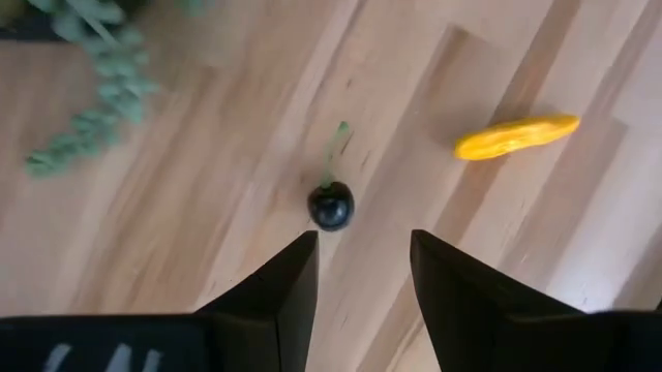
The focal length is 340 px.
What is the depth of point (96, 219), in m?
0.182
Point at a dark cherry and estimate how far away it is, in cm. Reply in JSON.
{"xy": [329, 199], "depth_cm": 16.3}
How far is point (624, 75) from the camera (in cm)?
17.5
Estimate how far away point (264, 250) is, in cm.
18.6
